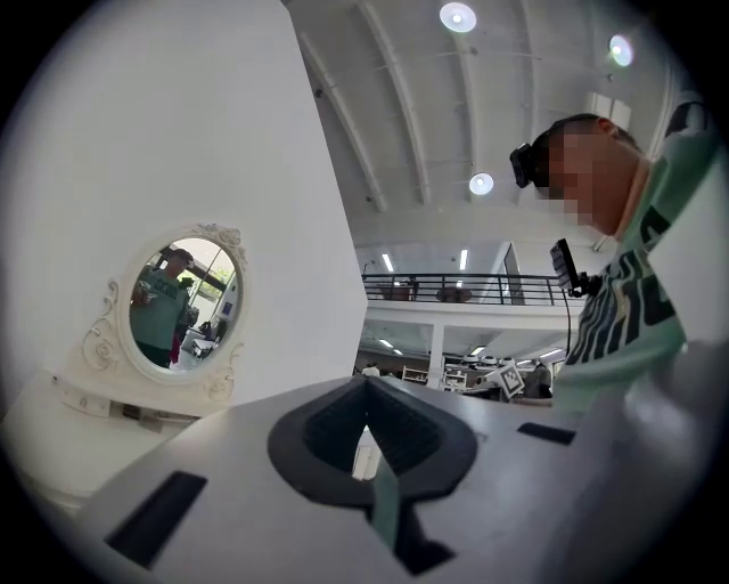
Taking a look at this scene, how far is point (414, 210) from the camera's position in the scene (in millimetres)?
5202

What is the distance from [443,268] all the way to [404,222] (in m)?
2.261

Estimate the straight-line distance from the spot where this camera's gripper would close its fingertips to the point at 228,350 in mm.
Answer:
865

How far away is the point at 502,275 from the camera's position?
3372mm

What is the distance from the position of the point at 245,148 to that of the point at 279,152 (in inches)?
9.95

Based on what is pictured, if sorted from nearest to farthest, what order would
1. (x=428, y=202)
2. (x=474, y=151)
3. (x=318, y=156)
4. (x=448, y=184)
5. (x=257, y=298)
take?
1. (x=257, y=298)
2. (x=318, y=156)
3. (x=474, y=151)
4. (x=448, y=184)
5. (x=428, y=202)

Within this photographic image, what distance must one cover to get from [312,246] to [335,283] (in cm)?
42.0

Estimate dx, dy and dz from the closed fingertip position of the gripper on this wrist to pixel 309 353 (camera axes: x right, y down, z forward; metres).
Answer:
(-0.403, 0.397, 1.095)

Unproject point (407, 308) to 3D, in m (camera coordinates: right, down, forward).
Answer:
(0.997, 0.367, 3.784)

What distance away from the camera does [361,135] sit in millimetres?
3602

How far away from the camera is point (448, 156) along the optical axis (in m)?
3.551

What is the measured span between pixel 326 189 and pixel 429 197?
4.557m

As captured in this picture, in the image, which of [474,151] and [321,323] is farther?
[474,151]

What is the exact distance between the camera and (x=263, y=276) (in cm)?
84.7

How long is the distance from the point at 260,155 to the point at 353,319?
1642 mm

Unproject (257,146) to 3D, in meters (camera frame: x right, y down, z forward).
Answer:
(-0.585, -0.815, 0.701)

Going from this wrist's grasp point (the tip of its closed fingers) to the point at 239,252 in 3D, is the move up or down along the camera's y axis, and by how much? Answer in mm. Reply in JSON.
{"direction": "up", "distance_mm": 240}

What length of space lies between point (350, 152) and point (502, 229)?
488.7 cm

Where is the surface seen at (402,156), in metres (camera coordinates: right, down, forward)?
(1.078, -3.664, 3.896)

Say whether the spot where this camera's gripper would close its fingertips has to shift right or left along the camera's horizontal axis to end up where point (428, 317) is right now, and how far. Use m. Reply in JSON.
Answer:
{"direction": "right", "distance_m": 1.398}

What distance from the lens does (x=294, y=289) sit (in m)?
1.070

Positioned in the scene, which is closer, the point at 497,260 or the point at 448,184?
the point at 448,184

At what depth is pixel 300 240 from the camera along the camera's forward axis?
1.091m

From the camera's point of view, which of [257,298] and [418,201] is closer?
[257,298]

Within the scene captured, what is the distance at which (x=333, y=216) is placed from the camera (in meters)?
1.447

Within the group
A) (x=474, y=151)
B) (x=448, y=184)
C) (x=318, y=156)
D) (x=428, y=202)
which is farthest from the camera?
(x=428, y=202)

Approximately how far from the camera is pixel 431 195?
4.599 m
